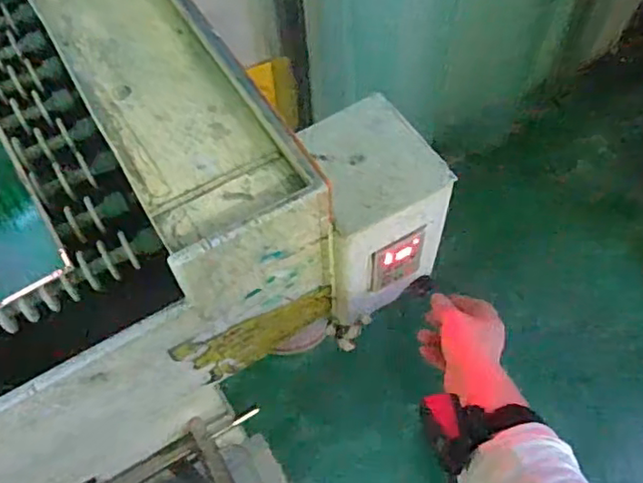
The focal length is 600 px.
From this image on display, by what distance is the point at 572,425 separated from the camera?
1.555m

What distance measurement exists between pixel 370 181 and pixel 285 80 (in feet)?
2.098

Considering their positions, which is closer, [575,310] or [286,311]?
[286,311]

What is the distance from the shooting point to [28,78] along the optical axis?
0.670 meters

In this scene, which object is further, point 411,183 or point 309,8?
point 309,8

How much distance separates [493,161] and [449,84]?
0.274 metres

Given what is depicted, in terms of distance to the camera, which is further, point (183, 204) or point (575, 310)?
point (575, 310)

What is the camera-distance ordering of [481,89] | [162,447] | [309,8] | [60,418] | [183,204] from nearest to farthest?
1. [183,204]
2. [60,418]
3. [162,447]
4. [309,8]
5. [481,89]

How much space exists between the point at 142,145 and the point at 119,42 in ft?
0.453

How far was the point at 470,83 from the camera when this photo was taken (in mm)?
1578

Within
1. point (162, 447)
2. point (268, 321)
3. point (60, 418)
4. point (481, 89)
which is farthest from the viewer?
point (481, 89)

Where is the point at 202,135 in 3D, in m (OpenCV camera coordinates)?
(-0.105, -0.093, 0.533)

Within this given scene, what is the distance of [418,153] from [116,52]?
0.309 metres

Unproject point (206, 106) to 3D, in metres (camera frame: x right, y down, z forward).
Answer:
(-0.104, -0.123, 0.549)

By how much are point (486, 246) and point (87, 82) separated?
1359 mm

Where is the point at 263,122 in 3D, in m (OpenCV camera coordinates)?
(-0.051, -0.106, 0.534)

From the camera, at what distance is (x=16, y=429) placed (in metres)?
0.525

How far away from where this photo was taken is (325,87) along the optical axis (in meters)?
1.181

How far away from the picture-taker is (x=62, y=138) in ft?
2.038

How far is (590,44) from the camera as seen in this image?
68.26 inches

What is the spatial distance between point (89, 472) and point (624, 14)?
179.5cm

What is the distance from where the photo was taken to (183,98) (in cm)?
55.5

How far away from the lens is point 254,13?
1027mm
